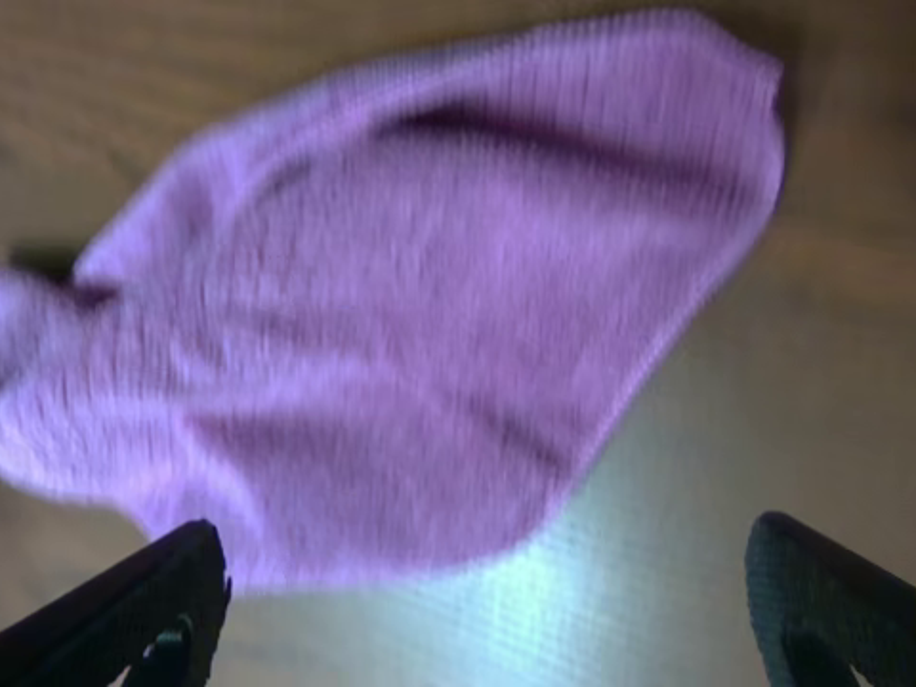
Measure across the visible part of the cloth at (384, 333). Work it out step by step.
Actual size ≈ 17.1 cm
Opposite edges: (331, 77), (434, 570)
Apparent size = √((434 - 331)² + (570 - 77)²) = 504 px
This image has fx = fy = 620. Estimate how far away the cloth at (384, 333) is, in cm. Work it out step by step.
Depth = focal length × actual size / apparent size = 620 × 17.1 / 504 = 21.0 cm
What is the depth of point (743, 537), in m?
0.18
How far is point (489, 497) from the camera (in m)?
0.20
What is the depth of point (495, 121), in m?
0.19
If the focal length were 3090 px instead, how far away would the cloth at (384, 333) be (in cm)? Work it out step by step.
Depth = focal length × actual size / apparent size = 3090 × 17.1 / 504 = 104.8 cm
